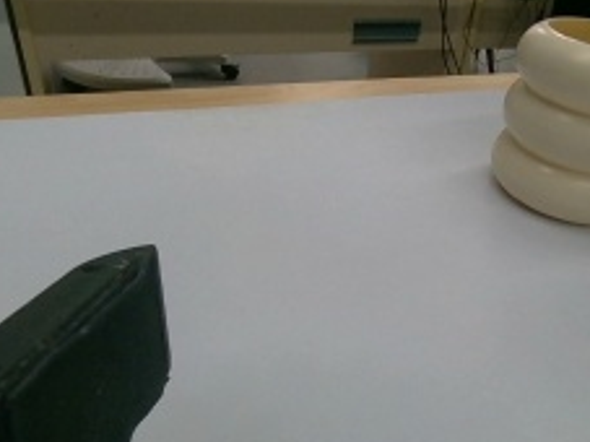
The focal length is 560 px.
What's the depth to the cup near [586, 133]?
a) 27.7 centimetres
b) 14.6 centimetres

a) 27.7 centimetres

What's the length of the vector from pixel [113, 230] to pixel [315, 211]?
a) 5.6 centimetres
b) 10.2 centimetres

b) 10.2 centimetres

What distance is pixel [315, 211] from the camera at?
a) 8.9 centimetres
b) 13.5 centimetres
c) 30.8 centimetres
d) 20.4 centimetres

c) 30.8 centimetres

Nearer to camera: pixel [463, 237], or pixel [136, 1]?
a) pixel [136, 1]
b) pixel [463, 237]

b) pixel [463, 237]

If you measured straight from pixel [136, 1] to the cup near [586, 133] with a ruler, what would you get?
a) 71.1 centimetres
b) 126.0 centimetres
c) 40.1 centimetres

b) 126.0 centimetres

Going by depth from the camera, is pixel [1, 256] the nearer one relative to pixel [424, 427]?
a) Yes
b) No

b) No

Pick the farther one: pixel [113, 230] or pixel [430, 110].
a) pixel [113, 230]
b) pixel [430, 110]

b) pixel [430, 110]

